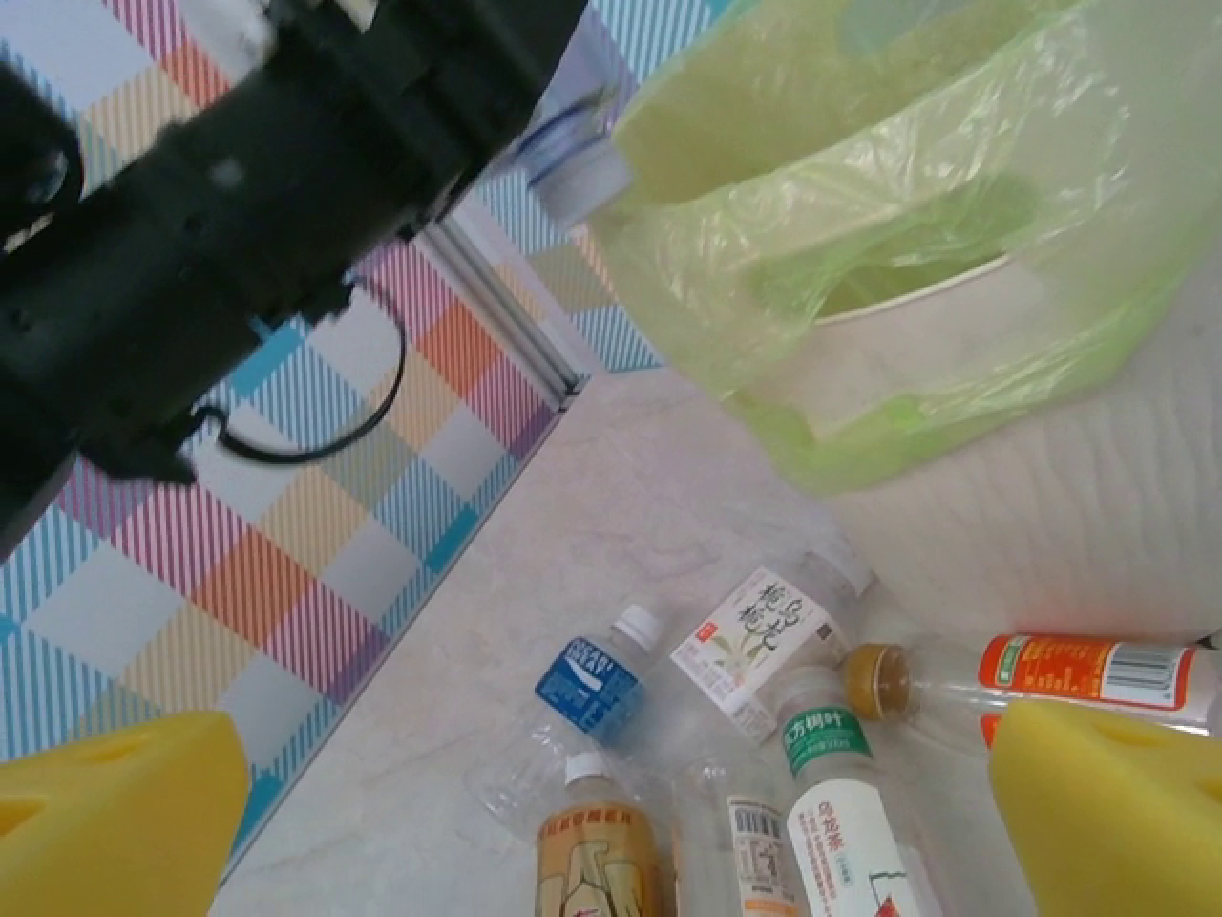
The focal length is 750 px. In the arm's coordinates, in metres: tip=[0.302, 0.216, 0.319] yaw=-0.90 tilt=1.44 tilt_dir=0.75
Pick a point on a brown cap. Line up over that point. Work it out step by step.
Brown cap: pixel (877, 682)
Spot straight below the gripper: below the image
Offset right in the image ≈ -0.005 m
Offset up in the image ≈ 0.189 m
Image right, in the arm's axes = (cos(yaw), sin(yaw)) = (cos(-0.90), sin(-0.90)) = (0.622, -0.783)
Image up, in the arm's axes = (-sin(yaw), cos(yaw)) = (0.783, 0.622)
Move = offset right * image right + offset up * image up = -0.005 * (0.622, -0.783) + 0.189 * (0.783, 0.622) = (0.145, 0.121) m
Goal = tip + move = (0.302, 0.216) + (0.145, 0.121) = (0.447, 0.337) m
Distance to move = sqrt(0.145^2 + 0.121^2) = 0.189 m
Lined up before moving (within 0.02 m)? 0.189 >= 0.02, so no
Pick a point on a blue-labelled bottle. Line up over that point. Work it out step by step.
Blue-labelled bottle: pixel (589, 684)
Spot straight below the gripper: below the image
Offset right in the image ≈ -0.170 m
Offset up in the image ≈ 0.250 m
Image right, in the arm's axes = (cos(yaw), sin(yaw)) = (cos(-0.90), sin(-0.90)) = (0.622, -0.783)
Image up, in the arm's axes = (-sin(yaw), cos(yaw)) = (0.783, 0.622)
Move = offset right * image right + offset up * image up = -0.170 * (0.622, -0.783) + 0.250 * (0.783, 0.622) = (0.090, 0.289) m
Goal = tip + move = (0.302, 0.216) + (0.090, 0.289) = (0.392, 0.505) m
Distance to move = sqrt(0.090^2 + 0.289^2) = 0.303 m
Lined up before moving (within 0.02 m)? 0.303 >= 0.02, so no
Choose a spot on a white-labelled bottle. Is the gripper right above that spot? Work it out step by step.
White-labelled bottle: pixel (764, 640)
Spot straight below the gripper: below the image
Offset right in the image ≈ -0.055 m
Offset up in the image ≈ 0.235 m
Image right, in the arm's axes = (cos(yaw), sin(yaw)) = (cos(-0.90), sin(-0.90)) = (0.622, -0.783)
Image up, in the arm's axes = (-sin(yaw), cos(yaw)) = (0.783, 0.622)
Move = offset right * image right + offset up * image up = -0.055 * (0.622, -0.783) + 0.235 * (0.783, 0.622) = (0.150, 0.189) m
Goal = tip + move = (0.302, 0.216) + (0.150, 0.189) = (0.452, 0.405) m
Distance to move = sqrt(0.150^2 + 0.189^2) = 0.241 m
Lined up (within 0.02 m)? 0.241 >= 0.02, so no
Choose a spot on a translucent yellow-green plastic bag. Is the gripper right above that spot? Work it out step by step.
Translucent yellow-green plastic bag: pixel (898, 251)
Spot straight below the gripper: below the image
Offset right in the image ≈ 0.076 m
Offset up in the image ≈ 0.157 m
Image right, in the arm's axes = (cos(yaw), sin(yaw)) = (cos(-0.90), sin(-0.90)) = (0.622, -0.783)
Image up, in the arm's axes = (-sin(yaw), cos(yaw)) = (0.783, 0.622)
Move = offset right * image right + offset up * image up = 0.076 * (0.622, -0.783) + 0.157 * (0.783, 0.622) = (0.170, 0.038) m
Goal = tip + move = (0.302, 0.216) + (0.170, 0.038) = (0.472, 0.254) m
Distance to move = sqrt(0.170^2 + 0.038^2) = 0.174 m
Lined up (within 0.02 m)? 0.174 >= 0.02, so no
